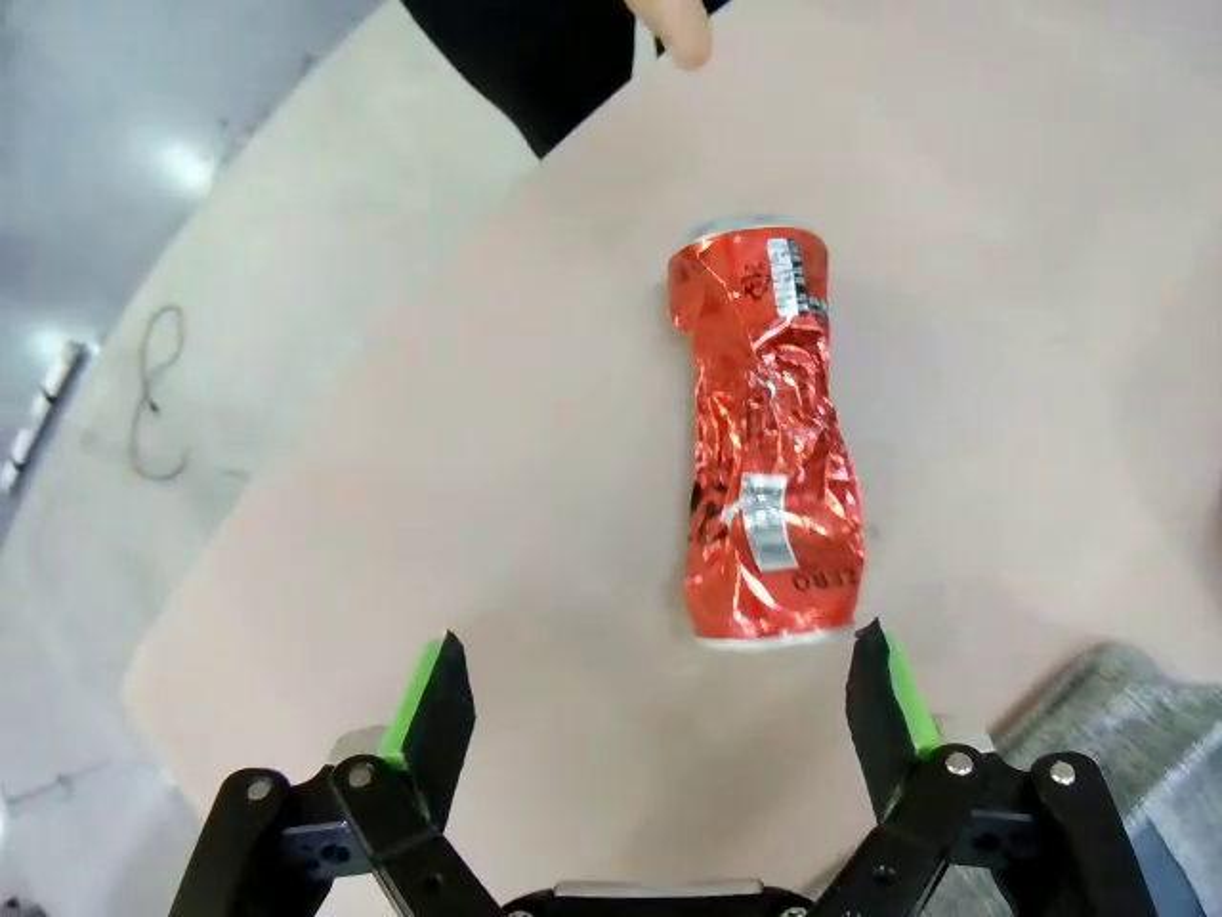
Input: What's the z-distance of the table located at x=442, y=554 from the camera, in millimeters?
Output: ~253 millimeters.
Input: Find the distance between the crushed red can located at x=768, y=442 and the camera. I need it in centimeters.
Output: ~19.5 centimeters.
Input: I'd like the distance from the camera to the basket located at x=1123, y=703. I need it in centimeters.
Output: ~16.8 centimeters.
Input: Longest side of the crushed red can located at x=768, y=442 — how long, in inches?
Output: ~4.6 inches.
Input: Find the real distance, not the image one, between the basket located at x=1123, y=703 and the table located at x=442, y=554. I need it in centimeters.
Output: ~24.5 centimeters.
